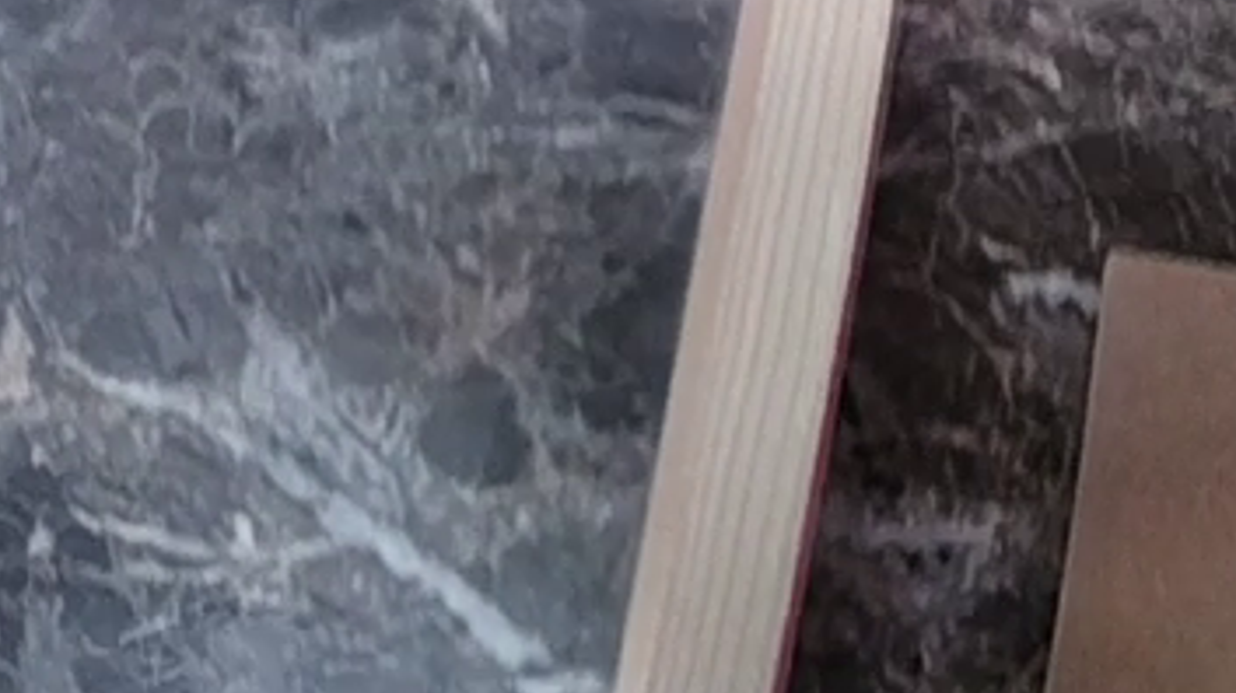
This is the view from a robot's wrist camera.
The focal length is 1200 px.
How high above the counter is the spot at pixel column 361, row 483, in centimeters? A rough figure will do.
0 centimeters
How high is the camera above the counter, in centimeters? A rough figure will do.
15 centimeters
